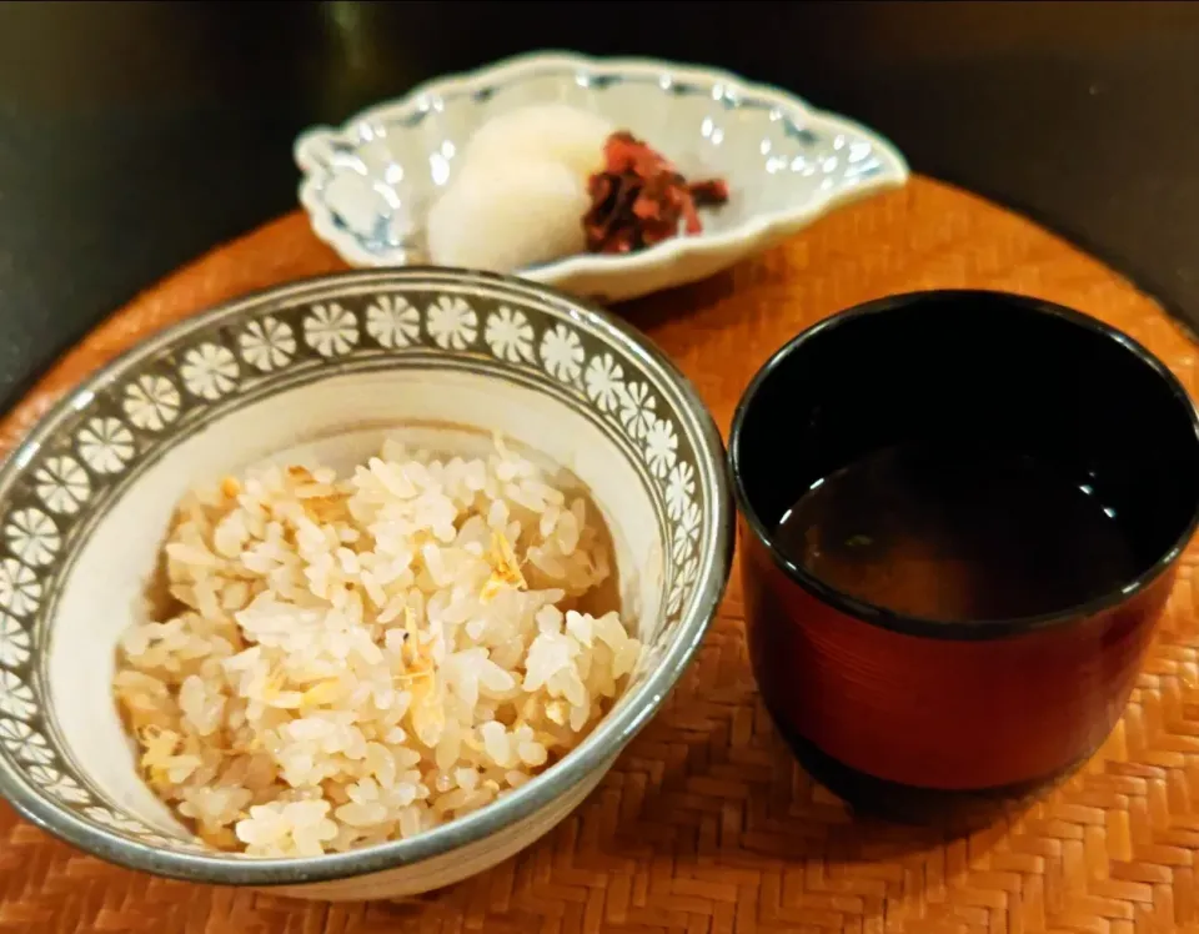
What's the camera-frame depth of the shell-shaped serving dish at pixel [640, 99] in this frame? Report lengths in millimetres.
447 millimetres
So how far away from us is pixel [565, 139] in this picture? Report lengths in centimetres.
41.8 centimetres
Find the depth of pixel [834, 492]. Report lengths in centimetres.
31.2 centimetres
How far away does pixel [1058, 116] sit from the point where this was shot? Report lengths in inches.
19.0 inches
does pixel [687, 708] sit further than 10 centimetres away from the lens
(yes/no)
yes
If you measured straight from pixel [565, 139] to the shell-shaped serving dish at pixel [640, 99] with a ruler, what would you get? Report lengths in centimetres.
3.8 centimetres
